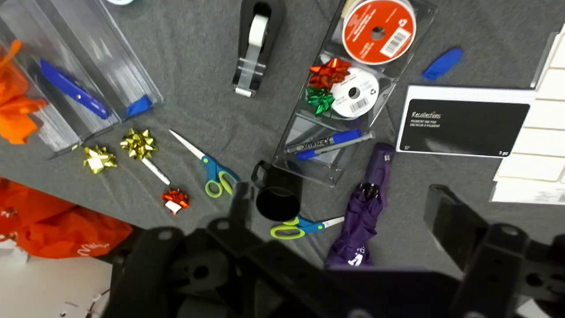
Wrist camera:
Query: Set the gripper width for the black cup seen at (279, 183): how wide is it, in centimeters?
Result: 9.3 centimeters.
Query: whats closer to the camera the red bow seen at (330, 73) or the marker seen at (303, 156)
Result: The red bow.
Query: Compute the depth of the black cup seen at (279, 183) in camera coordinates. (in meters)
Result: 0.571 meters.
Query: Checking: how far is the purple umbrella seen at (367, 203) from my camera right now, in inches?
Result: 25.3 inches.
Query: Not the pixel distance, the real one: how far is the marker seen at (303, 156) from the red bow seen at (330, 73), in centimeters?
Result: 17.5 centimeters.
